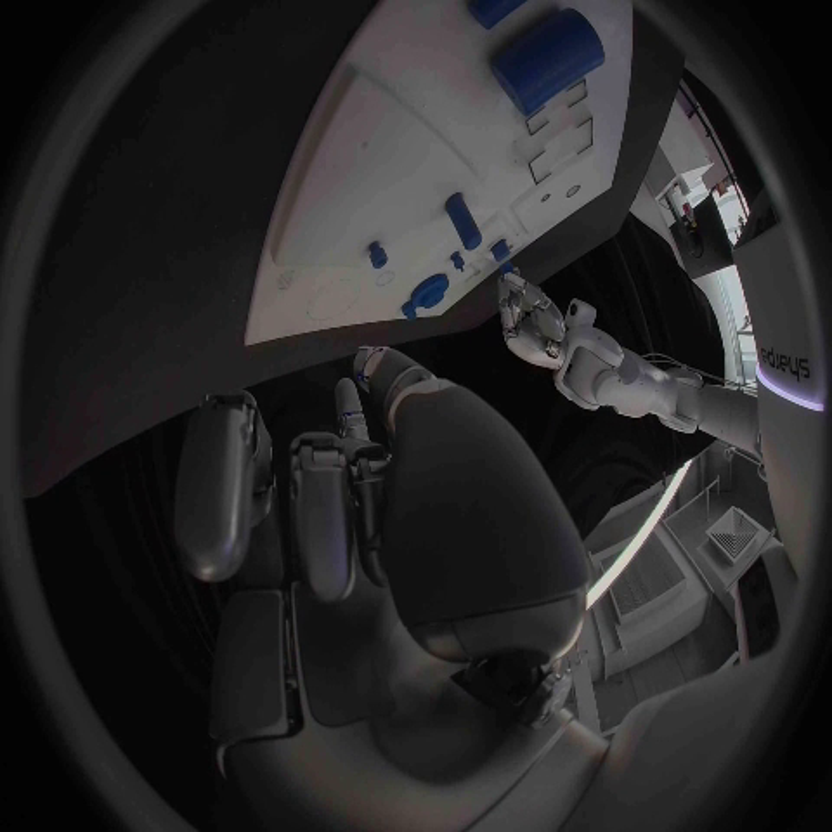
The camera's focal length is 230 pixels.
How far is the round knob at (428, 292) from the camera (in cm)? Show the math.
Real size ≈ 7.7 cm
Opposite edges: (406, 316), (446, 275)
Size in the image = √((446 - 406)² + (316 - 275)²) = 57 px
Depth = focal length × real size / size in the image = 230 × 7.7 / 57 = 31.1 cm
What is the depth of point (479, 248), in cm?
27.0
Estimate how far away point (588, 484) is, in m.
0.95
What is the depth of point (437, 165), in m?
0.12
